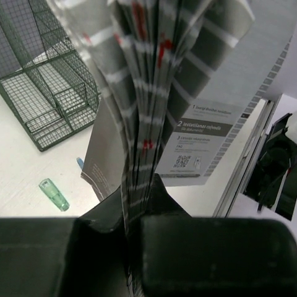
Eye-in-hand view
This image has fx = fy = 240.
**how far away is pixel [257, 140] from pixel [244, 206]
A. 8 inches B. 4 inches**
A. 8 inches

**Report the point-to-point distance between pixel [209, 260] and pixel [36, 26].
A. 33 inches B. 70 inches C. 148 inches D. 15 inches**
A. 33 inches

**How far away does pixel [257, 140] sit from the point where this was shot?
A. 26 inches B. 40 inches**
A. 26 inches

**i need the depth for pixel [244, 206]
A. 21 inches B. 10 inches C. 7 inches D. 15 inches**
A. 21 inches

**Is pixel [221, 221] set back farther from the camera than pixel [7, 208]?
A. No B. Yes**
A. No

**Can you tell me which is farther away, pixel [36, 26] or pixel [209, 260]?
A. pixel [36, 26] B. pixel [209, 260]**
A. pixel [36, 26]

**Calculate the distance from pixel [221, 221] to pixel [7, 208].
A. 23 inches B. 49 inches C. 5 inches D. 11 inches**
A. 23 inches

